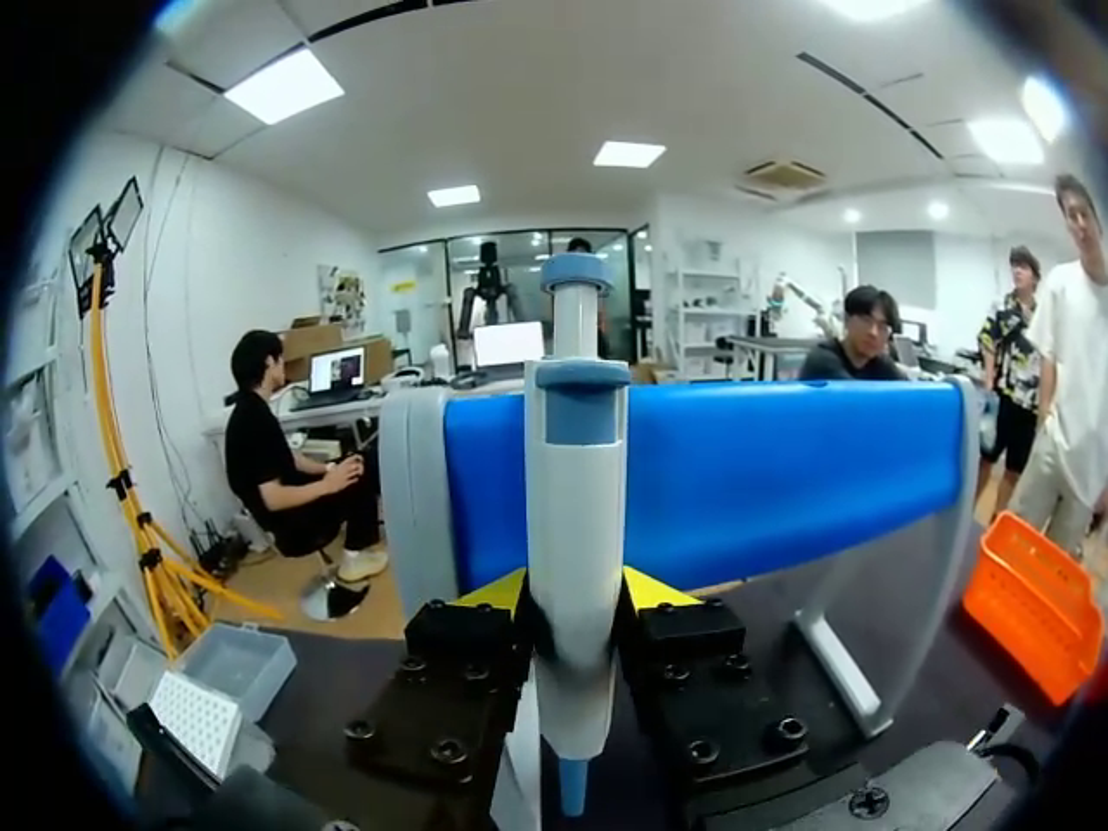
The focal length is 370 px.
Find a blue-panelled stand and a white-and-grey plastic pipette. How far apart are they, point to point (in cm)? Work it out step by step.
Blue-panelled stand: at (779, 476), depth ≈ 11.0 cm
White-and-grey plastic pipette: at (575, 470), depth ≈ 8.2 cm
Offset in the image plane ≈ 7.0 cm
Depth offset = 11.0 - 8.2 = 2.8 cm
Total distance = sqrt(offset in the image plane^2 + depth offset^2) = sqrt(7.0^2 + 2.8^2) = 7.5 cm
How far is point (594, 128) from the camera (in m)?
2.307
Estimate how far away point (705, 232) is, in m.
3.984
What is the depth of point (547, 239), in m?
5.128
